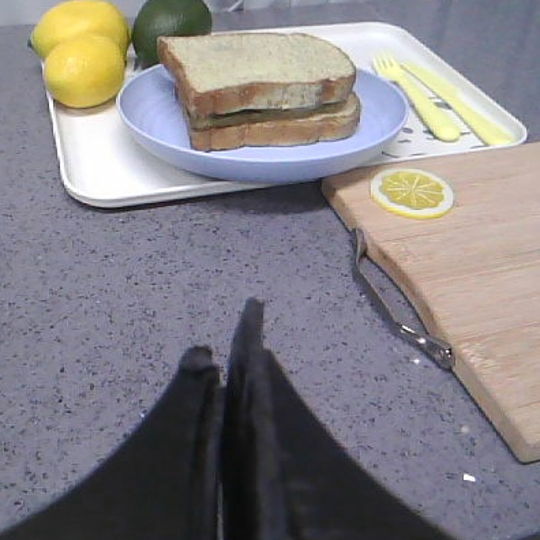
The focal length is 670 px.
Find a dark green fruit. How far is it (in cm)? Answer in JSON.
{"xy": [169, 14], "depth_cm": 60.3}
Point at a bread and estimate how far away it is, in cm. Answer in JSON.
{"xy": [255, 63], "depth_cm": 50.4}
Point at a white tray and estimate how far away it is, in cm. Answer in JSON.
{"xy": [92, 173], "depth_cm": 49.8}
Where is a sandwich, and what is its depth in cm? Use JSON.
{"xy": [262, 92], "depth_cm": 47.6}
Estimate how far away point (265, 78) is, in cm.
48.0
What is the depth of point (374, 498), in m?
0.075
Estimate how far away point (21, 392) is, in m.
0.342
